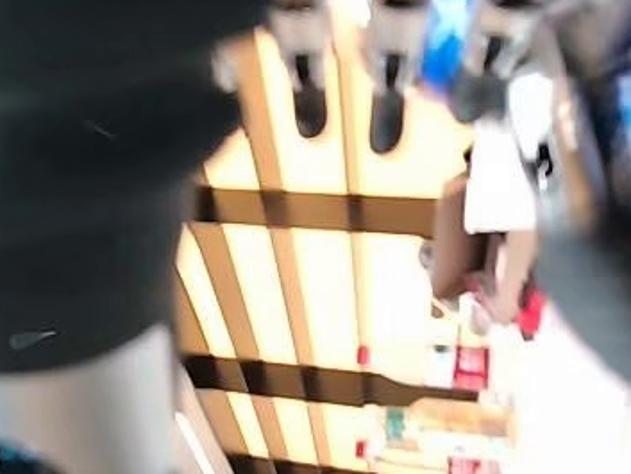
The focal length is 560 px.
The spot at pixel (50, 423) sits 7.1 cm from the camera.
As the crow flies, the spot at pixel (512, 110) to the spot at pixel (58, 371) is 11.7 cm.
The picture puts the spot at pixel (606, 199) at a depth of 13.1 cm.
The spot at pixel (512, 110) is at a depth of 14.0 cm.
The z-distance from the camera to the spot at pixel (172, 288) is 7.2 cm.
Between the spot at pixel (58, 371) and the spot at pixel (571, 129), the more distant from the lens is the spot at pixel (571, 129).
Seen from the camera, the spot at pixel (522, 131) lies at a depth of 13.8 cm.
